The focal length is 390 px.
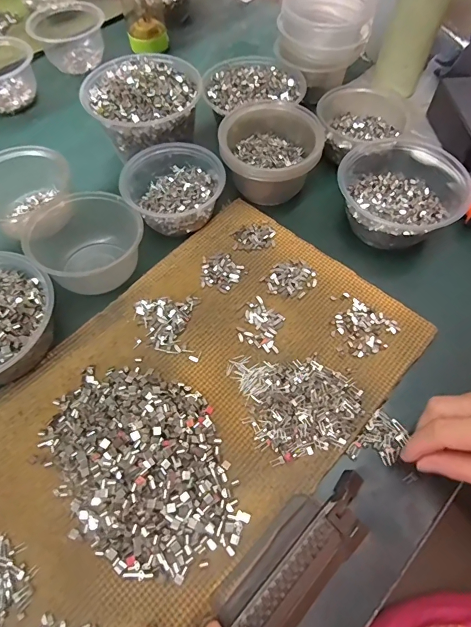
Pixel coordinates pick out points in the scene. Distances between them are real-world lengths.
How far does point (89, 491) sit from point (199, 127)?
0.464 m

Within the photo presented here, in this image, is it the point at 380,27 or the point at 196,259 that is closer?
the point at 196,259

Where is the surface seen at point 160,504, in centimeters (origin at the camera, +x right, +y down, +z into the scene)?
(-5.8, 14.8, 30.1)

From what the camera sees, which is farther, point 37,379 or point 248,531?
point 37,379

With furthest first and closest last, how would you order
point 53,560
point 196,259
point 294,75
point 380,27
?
1. point 380,27
2. point 294,75
3. point 196,259
4. point 53,560

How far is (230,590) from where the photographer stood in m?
0.280

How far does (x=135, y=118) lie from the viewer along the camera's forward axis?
0.453m

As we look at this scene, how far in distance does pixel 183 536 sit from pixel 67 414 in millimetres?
143

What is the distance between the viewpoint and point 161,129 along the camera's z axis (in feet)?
1.491

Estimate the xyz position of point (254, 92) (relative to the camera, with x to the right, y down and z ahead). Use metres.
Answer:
(0.025, -0.286, 0.501)

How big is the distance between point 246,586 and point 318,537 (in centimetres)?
6.3

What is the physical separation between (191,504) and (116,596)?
3.09 inches

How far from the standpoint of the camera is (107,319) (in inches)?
15.66

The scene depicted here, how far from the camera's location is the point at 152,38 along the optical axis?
0.639 meters

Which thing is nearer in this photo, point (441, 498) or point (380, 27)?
point (441, 498)

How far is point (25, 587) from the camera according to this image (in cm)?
28.3

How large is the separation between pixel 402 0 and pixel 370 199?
258 mm

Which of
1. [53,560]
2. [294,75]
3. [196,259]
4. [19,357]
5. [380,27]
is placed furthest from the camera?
[380,27]

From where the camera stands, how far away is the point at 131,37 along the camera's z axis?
0.639 m

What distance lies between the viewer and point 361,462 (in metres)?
0.328

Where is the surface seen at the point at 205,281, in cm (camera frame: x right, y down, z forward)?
(-3.2, -3.4, 41.6)

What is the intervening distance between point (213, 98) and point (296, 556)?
0.515 m

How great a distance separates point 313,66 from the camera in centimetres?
52.0
